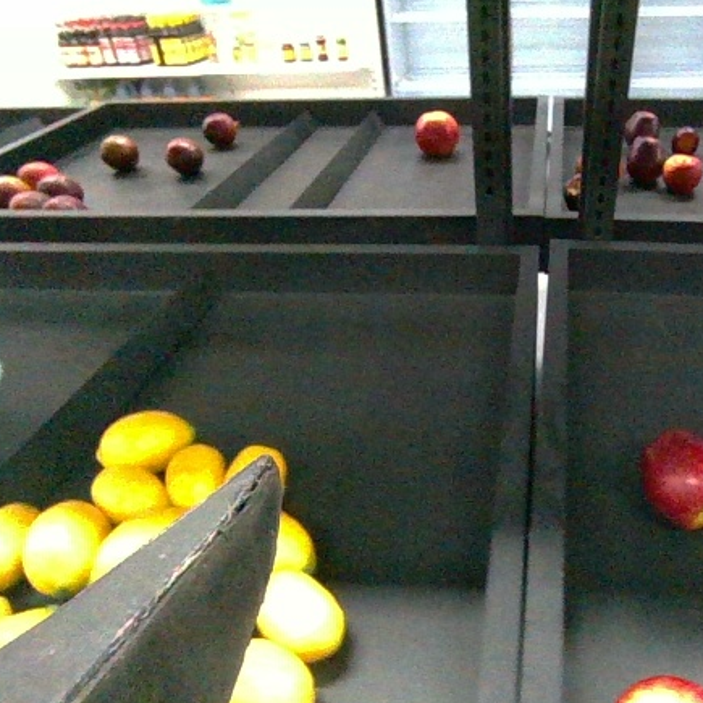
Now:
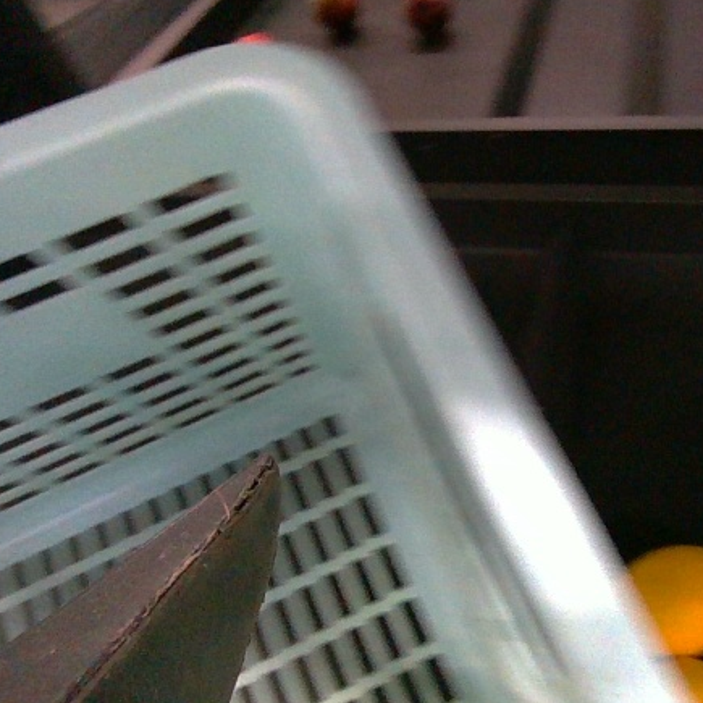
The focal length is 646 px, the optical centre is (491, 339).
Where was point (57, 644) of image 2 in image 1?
on the gripper
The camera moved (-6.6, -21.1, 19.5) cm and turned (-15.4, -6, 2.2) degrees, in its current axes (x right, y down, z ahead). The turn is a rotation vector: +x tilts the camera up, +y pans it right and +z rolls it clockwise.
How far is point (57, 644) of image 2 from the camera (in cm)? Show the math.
In image 1: it moves with the camera, so can't triangulate
Depth ≈ 6.3 cm
